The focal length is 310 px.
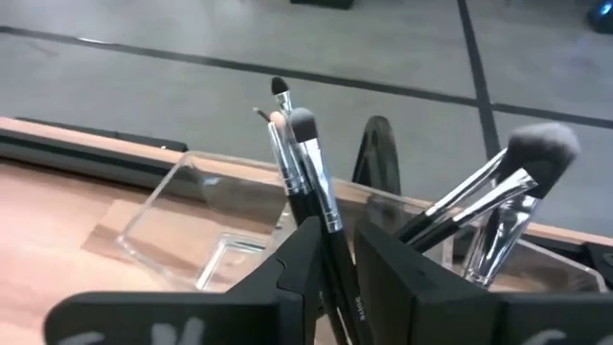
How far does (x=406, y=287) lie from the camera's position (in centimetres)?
6.2

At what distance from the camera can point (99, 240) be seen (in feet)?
0.668

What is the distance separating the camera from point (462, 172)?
4.398 ft

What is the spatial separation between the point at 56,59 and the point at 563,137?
92.19 inches

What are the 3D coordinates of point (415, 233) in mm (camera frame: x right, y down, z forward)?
(45, 25, 129)

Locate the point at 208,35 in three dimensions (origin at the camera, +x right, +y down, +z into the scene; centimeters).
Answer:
(-63.5, -88.5, 198.3)

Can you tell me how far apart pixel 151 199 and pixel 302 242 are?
6.91 inches

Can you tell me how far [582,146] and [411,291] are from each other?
1932 mm

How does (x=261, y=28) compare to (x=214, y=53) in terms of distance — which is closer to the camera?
(x=214, y=53)

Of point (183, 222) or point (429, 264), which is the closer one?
point (429, 264)

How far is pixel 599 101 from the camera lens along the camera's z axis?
1702 millimetres

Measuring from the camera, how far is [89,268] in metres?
0.192

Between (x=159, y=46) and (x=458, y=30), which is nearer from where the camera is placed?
(x=159, y=46)

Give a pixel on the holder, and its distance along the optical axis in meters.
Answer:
(196,242), 0.205 meters

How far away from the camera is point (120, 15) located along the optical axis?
2.105m

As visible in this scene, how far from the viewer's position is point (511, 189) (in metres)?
0.111

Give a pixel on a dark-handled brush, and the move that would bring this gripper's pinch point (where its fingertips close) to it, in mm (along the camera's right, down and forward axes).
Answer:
(313, 195), offset (-8, -10, 13)

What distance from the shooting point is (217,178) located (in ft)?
0.722

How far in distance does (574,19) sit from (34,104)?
352.9 cm
